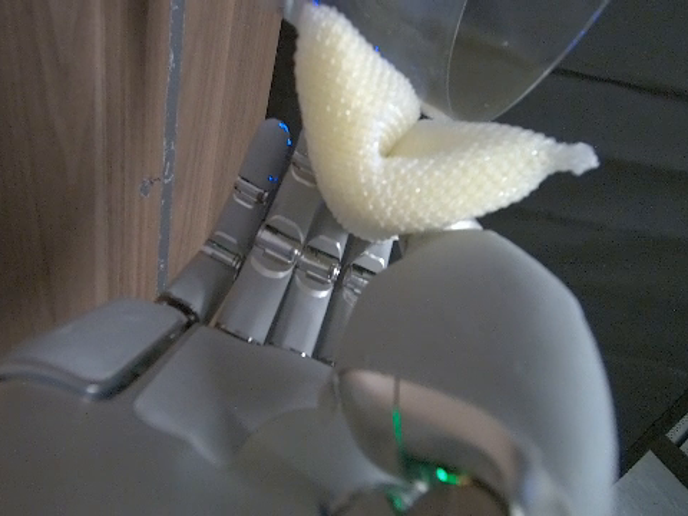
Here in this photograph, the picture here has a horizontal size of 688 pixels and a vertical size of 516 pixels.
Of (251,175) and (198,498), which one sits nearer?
(198,498)

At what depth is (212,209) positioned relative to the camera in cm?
38.4

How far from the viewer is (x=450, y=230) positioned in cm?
7.3

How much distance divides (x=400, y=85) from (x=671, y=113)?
1.873 feet

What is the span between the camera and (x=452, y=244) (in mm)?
68

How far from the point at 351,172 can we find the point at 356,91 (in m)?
0.016

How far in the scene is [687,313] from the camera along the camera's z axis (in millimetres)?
551

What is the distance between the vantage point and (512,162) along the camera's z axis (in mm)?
72

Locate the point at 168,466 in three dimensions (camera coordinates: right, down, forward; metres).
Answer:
(-0.027, 0.030, 0.046)

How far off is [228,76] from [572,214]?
1.647ft

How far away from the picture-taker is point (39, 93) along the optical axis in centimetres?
14.3

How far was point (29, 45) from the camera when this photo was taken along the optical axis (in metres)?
0.134

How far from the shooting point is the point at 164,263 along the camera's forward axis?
30.0 centimetres

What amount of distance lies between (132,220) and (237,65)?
0.684 ft

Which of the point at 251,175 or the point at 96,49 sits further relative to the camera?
the point at 96,49

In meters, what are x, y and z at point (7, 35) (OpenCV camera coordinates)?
(-0.143, -0.088, 0.125)

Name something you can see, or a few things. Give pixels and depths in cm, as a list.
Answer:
- pale yellow sponge (400, 159): 7.3 cm
